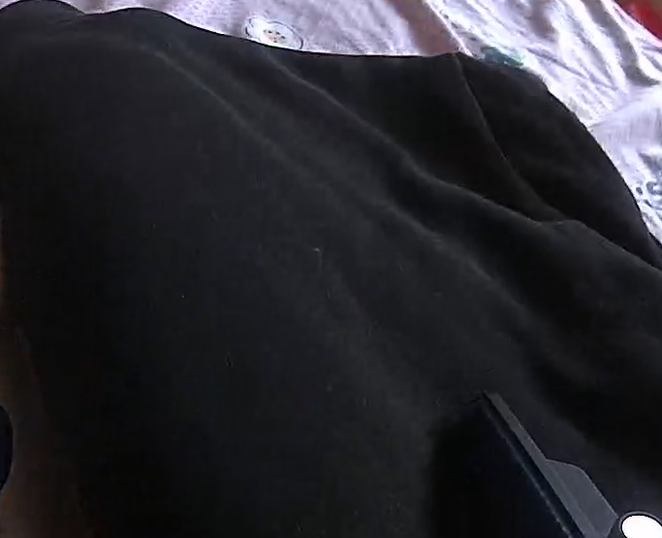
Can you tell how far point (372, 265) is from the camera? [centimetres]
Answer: About 13.2 centimetres.
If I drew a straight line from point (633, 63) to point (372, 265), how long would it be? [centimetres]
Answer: About 38.4 centimetres.
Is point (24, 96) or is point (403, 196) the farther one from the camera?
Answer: Point (403, 196).
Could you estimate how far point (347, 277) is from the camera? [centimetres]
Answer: About 12.6 centimetres.
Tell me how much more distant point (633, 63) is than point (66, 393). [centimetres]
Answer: About 29.4 centimetres.
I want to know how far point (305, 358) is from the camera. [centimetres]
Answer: About 10.9 centimetres.
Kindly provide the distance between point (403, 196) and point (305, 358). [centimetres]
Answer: About 6.4 centimetres.
